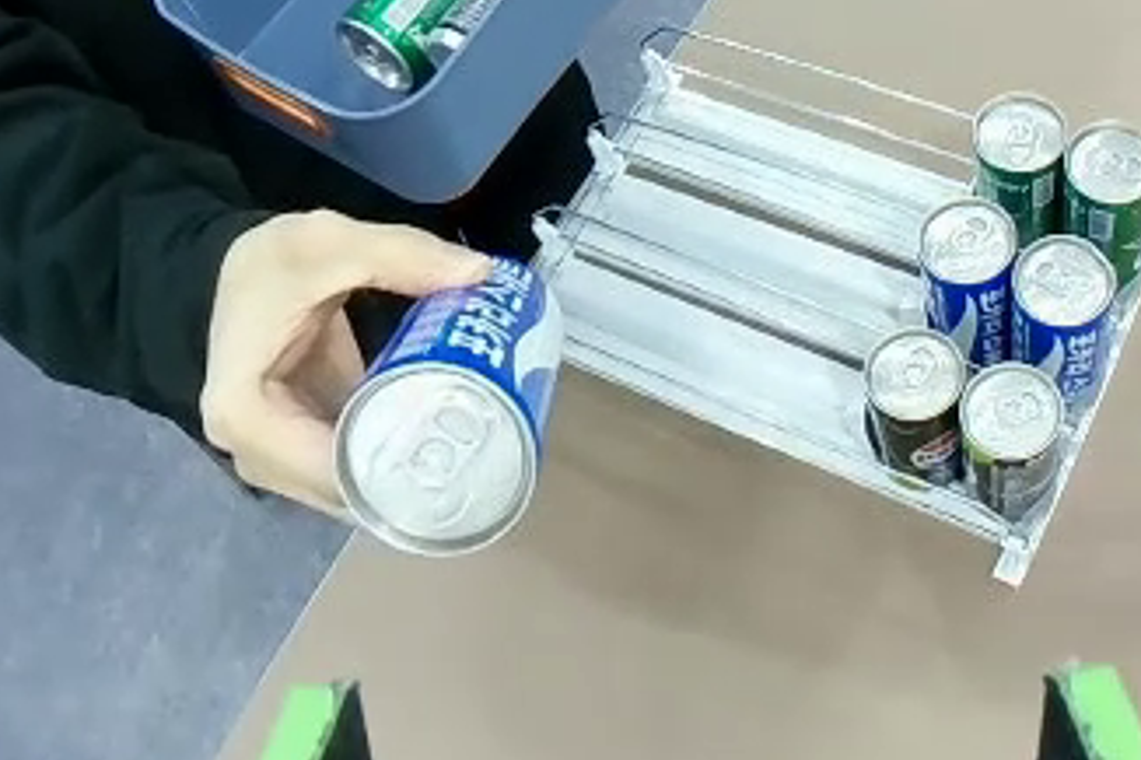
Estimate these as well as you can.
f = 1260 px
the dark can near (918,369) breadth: 0.044 m
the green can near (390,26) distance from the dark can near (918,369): 0.318 m
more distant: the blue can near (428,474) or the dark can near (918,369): the dark can
